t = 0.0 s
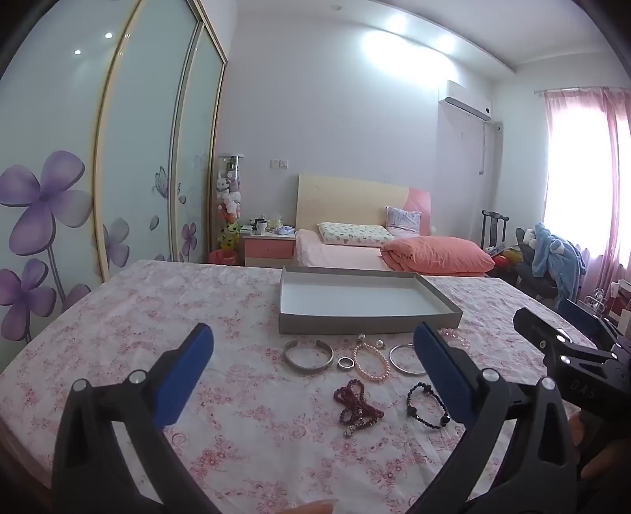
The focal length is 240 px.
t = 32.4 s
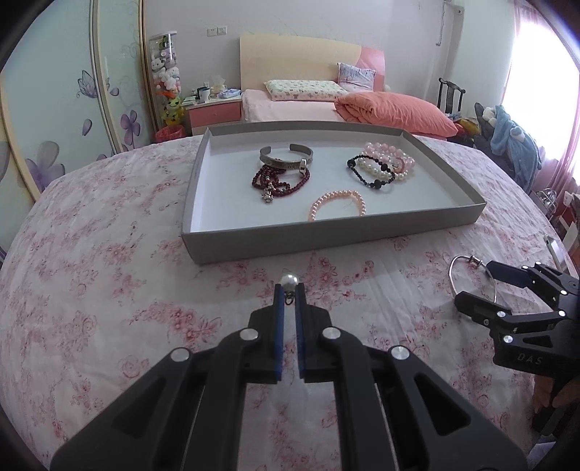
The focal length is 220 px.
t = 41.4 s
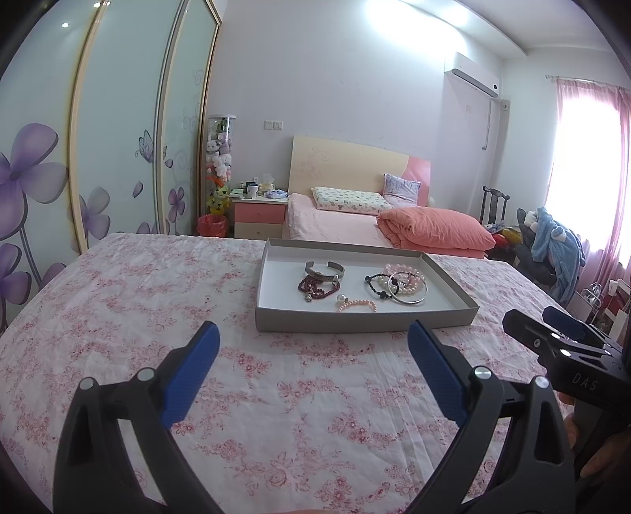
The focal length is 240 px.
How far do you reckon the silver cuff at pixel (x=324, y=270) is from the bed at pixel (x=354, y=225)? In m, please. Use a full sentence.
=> Between the silver cuff at pixel (x=324, y=270) and the bed at pixel (x=354, y=225), the distance is 1.313 metres.
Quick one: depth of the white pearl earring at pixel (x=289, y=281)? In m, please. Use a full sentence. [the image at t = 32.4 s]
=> The white pearl earring at pixel (x=289, y=281) is at a depth of 0.125 metres.
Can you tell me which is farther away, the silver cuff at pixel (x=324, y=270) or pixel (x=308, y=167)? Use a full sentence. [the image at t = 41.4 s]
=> Checking the silver cuff at pixel (x=324, y=270) against pixel (x=308, y=167), the farther from the camera turns out to be pixel (x=308, y=167).
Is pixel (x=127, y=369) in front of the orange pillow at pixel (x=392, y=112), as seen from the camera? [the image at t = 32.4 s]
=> yes
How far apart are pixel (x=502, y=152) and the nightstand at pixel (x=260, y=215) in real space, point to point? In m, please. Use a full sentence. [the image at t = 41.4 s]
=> Going straight from pixel (x=502, y=152) to the nightstand at pixel (x=260, y=215) covers 3.119 metres.
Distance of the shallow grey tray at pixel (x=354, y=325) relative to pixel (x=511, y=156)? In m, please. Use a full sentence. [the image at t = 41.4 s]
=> From pixel (x=511, y=156) to the shallow grey tray at pixel (x=354, y=325) it is 3.329 metres.
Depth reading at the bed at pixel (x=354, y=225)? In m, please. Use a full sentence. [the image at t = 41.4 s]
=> The distance from the camera to the bed at pixel (x=354, y=225) is 1.689 metres.
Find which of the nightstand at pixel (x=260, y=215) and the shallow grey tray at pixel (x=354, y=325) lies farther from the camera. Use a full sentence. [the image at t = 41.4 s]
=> Of the pair the nightstand at pixel (x=260, y=215) and the shallow grey tray at pixel (x=354, y=325), the one farther out is the nightstand.
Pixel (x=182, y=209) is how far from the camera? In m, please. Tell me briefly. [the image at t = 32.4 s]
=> Along the camera's viewing axis, pixel (x=182, y=209) is 0.207 metres out.
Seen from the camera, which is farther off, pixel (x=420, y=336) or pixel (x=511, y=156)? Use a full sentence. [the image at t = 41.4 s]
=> Of pixel (x=420, y=336) and pixel (x=511, y=156), the one farther from the camera is pixel (x=511, y=156).
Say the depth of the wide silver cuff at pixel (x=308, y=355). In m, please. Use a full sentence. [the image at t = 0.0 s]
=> The estimated depth of the wide silver cuff at pixel (x=308, y=355) from the camera is 0.310 metres.
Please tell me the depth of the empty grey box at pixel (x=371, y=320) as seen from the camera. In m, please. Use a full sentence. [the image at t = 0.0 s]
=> The distance between the lens and the empty grey box at pixel (x=371, y=320) is 0.355 metres.
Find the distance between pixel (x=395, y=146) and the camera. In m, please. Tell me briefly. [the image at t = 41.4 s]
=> The camera is separated from pixel (x=395, y=146) by 2.244 metres.
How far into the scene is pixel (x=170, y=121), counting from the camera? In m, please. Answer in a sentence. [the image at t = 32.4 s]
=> The distance between the camera and pixel (x=170, y=121) comes out to 1.591 metres.
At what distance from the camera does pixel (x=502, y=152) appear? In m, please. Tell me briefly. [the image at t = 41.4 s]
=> The distance from the camera to pixel (x=502, y=152) is 2.247 metres.
